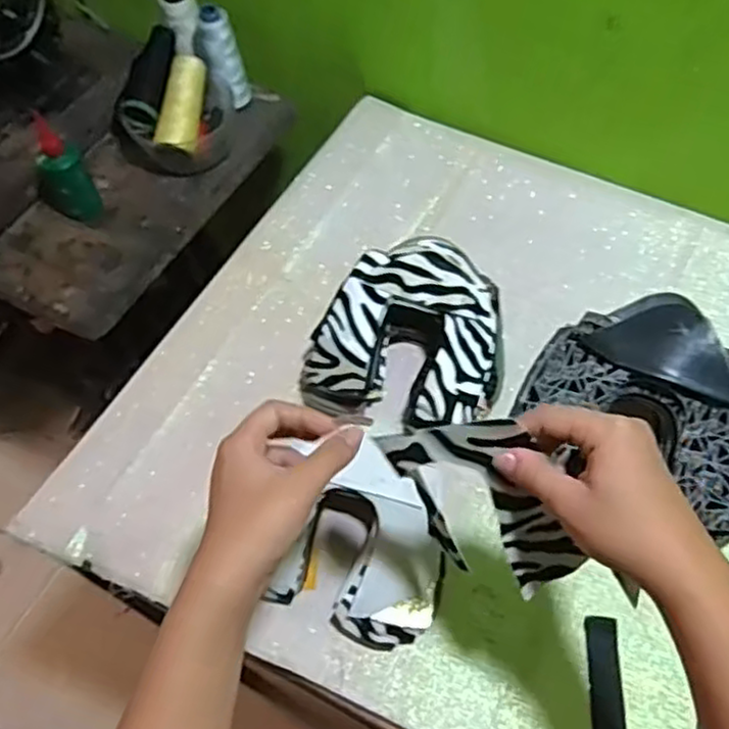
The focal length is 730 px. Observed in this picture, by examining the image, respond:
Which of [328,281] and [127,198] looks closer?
[328,281]

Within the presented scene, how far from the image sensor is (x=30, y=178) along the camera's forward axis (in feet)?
2.805

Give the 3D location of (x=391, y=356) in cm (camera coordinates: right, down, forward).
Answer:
(2.7, -0.6, 70.4)

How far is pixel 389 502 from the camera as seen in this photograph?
0.569m

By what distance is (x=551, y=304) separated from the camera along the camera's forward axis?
2.382 ft

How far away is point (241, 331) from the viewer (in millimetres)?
724

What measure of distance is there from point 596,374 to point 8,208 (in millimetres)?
652

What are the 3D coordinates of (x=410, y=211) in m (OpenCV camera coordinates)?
(0.052, -0.162, 0.795)

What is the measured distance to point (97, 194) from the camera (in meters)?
0.844

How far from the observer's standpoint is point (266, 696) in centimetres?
56.1

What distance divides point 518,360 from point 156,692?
1.491 ft

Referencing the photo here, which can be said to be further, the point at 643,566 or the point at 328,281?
the point at 328,281

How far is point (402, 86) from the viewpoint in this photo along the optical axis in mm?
846

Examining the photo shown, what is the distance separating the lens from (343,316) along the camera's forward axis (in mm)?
651

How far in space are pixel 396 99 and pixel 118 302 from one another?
0.394 metres

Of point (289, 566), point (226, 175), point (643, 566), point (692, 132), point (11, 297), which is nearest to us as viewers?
point (643, 566)

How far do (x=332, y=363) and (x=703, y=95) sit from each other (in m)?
0.430

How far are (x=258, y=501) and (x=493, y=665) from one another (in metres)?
0.278

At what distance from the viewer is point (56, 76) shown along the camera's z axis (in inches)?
35.82

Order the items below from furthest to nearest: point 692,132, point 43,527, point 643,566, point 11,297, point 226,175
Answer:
point 226,175 > point 11,297 > point 692,132 > point 43,527 > point 643,566

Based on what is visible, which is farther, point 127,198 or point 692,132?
point 127,198

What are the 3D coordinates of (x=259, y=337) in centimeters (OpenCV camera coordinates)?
(-10.0, -2.5, 72.0)

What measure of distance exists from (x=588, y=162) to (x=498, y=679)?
0.548 metres
